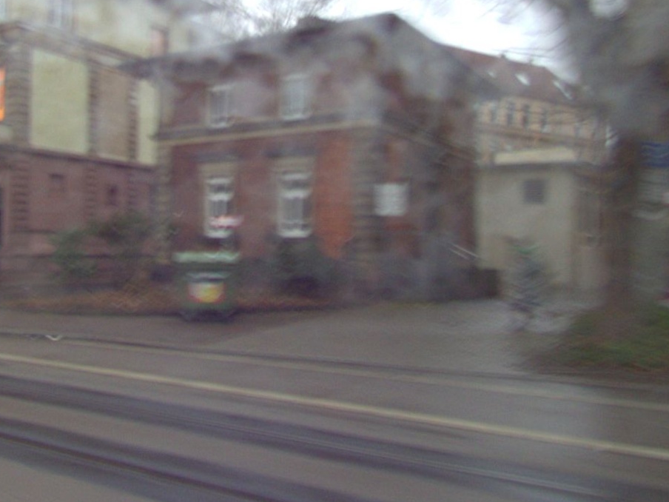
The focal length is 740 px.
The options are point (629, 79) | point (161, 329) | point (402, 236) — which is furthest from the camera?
point (402, 236)

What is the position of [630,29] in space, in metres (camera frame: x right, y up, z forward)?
(4.11, 3.08, 11.39)

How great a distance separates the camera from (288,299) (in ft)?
57.7

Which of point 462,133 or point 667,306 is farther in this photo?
point 462,133

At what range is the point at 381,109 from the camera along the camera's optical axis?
20.2 metres

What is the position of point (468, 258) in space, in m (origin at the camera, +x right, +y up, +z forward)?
(4.60, -0.24, 27.57)

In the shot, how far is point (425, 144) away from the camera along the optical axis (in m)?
23.5

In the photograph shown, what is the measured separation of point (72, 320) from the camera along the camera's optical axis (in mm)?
15446

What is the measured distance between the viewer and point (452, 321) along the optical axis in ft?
51.7

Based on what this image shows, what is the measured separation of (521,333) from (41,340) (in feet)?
27.9

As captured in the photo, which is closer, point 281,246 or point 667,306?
point 667,306

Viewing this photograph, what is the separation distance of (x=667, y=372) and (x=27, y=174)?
72.0 ft

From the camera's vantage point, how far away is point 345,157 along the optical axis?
20376 mm

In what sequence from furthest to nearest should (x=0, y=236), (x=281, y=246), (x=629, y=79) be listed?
1. (x=0, y=236)
2. (x=281, y=246)
3. (x=629, y=79)

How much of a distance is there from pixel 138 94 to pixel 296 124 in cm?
1310

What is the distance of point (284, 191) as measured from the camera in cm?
2138

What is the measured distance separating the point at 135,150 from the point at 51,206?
536 cm

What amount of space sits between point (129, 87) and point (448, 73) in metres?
13.5

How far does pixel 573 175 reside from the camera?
32.7 meters

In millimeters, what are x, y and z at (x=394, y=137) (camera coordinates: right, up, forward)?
(1622, 3103, 21340)

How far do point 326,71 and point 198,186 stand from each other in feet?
17.2

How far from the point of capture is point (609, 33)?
11176mm

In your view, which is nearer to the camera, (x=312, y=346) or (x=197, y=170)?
(x=312, y=346)
